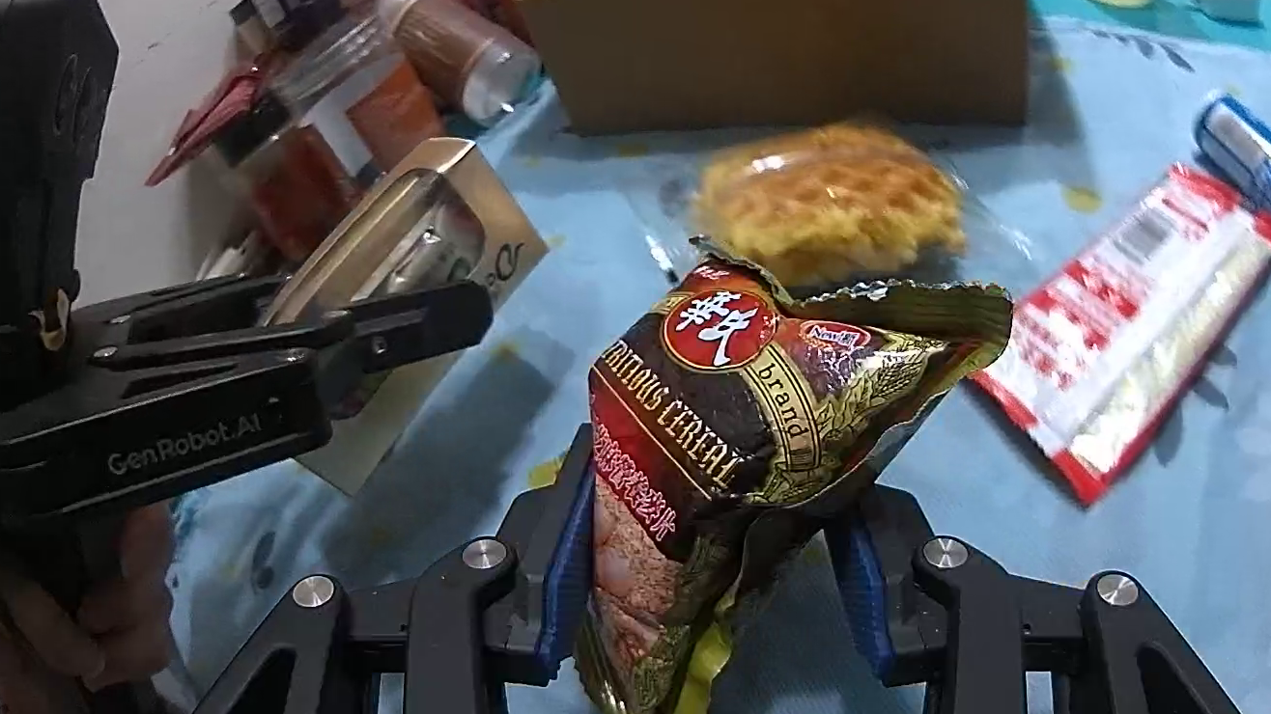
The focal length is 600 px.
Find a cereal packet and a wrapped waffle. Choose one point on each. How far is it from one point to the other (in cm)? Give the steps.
Cereal packet: at (756, 453), depth: about 7.9 cm
Wrapped waffle: at (833, 197), depth: about 17.8 cm
Gap across the image: about 5.8 cm
Depth gap = 17.8 - 7.9 = 9.9 cm
Distance = sqrt(gap across the image^2 + depth gap^2) = sqrt(5.8^2 + 9.9^2) = 11.5 cm
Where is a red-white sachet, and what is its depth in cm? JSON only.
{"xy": [1133, 356], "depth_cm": 13.5}
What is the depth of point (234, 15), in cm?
31.8
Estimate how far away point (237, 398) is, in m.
0.077
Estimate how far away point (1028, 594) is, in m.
0.068
